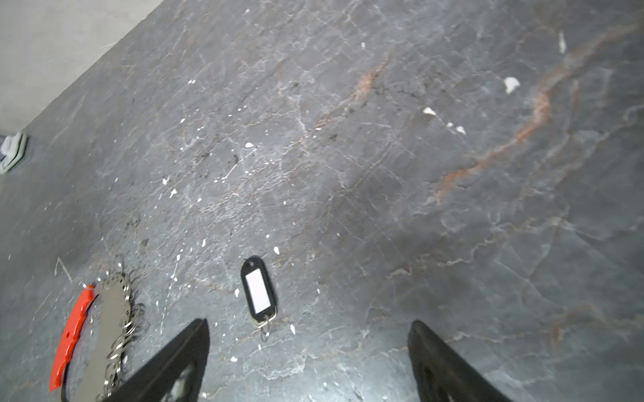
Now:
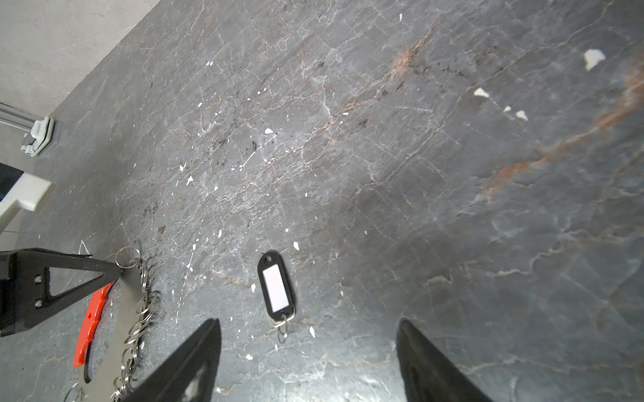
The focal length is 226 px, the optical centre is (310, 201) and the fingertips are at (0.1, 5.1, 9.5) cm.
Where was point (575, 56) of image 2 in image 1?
[498, 82]
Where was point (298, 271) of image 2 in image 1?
[278, 274]
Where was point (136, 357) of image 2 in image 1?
[119, 372]
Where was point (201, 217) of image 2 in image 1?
[185, 228]
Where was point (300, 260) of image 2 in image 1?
[280, 263]
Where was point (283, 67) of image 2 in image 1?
[262, 87]
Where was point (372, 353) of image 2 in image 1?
[346, 343]
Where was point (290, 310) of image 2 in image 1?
[272, 310]
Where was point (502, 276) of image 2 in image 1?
[450, 265]
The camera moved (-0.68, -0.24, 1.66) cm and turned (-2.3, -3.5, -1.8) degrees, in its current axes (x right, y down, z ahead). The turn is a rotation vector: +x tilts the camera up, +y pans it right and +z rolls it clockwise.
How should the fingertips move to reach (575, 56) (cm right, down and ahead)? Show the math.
Same point in image 1: (498, 82)
Lens distortion: small
With the camera's turn undone = (498, 82) rotated by (2.3, 3.5, 1.8) degrees = (532, 70)
Shift in x = 532 - 575 = -43 px
Pixels from centre = 532 - 310 = 222 px
Depth = (focal length × move right - pixels from centre × move ahead) / shift = (226 × (-0.68) - 222 × 1.66) / (-43) = (-153.68 - 368.52) / (-43) = -522.2 / (-43) = 12.1 cm
Right of the camera ≈ 14.3 cm
Down from the camera ≈ -7.2 cm
Offset = (right, down, depth) - fingertips = (14.3, -7.2, 12.1) - (0.1, 5.1, 9.5) = (14.2, -12.3, 2.6) cm
Would the fingertips close on that exact spot? no
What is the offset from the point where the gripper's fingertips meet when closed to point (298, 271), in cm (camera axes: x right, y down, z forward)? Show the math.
Same point in image 1: (278, 274)
Lens distortion: small
With the camera's turn undone = (278, 274) rotated by (2.3, 3.5, 1.8) degrees = (290, 263)
Shift in x = 290 - 298 = -8 px, too small to triangulate
Depth by eye ≈ 16.9 cm
Right of the camera ≈ -0.9 cm
Down from the camera ≈ 4.9 cm
Offset = (right, down, depth) - fingertips = (-0.9, 4.9, 16.9) - (0.1, 5.1, 9.5) = (-1.0, -0.2, 7.4) cm
Would the fingertips close on that exact spot? no
